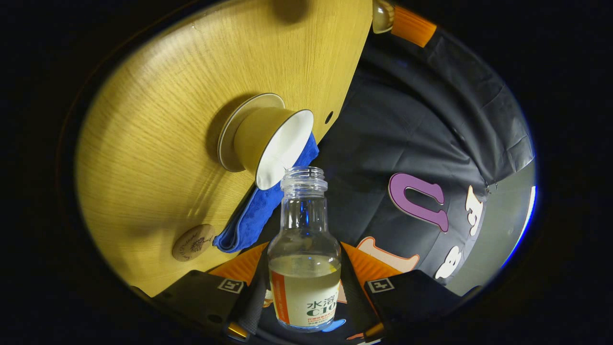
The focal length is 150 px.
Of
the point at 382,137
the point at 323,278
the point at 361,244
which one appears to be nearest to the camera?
the point at 323,278

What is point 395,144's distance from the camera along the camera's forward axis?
53.1 cm

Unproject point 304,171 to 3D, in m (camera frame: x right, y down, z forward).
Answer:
(-0.002, -0.011, 0.113)

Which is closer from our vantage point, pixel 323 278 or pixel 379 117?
pixel 323 278

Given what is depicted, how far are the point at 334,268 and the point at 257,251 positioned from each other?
0.221 ft

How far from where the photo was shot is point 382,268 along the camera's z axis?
0.078 m

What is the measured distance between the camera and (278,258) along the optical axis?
0.319 feet

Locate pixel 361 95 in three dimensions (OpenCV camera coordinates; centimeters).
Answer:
(26.7, -49.4, 53.2)

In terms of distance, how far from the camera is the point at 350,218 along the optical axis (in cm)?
47.4

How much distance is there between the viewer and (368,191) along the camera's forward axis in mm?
510

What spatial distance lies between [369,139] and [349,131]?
101mm

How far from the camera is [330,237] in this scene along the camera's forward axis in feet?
0.363

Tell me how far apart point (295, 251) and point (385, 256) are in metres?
0.496

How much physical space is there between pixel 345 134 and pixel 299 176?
0.589 meters

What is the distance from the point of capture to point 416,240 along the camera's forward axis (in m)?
0.415

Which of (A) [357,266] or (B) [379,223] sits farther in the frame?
(B) [379,223]

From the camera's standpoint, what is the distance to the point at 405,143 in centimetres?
50.7

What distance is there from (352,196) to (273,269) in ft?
1.490

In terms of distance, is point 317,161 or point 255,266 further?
point 317,161

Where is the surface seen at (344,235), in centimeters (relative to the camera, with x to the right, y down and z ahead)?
(12.8, 20.0, 45.1)

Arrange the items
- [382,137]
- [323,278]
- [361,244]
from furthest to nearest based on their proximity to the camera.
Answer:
[382,137], [361,244], [323,278]

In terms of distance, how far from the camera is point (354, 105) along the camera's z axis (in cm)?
56.4

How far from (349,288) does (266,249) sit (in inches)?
3.28
